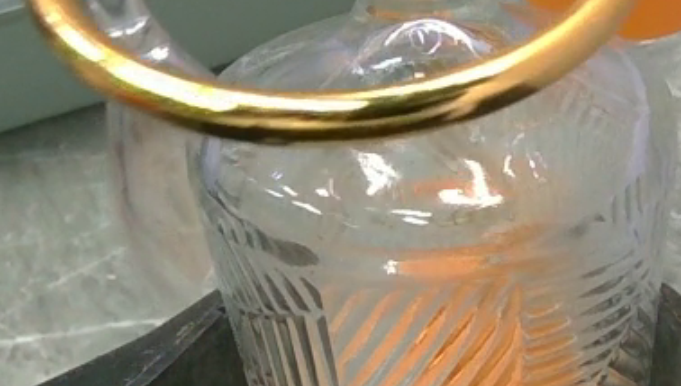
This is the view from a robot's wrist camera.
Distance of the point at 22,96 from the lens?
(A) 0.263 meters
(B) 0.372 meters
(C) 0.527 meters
(C) 0.527 meters
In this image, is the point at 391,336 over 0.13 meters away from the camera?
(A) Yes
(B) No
(B) No
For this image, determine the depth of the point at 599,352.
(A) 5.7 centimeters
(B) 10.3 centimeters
(B) 10.3 centimeters
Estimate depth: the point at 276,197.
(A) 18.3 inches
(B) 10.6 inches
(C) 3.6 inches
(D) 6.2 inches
(C) 3.6 inches
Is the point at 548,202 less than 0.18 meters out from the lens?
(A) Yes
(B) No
(A) Yes
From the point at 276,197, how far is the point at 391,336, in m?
0.021 meters
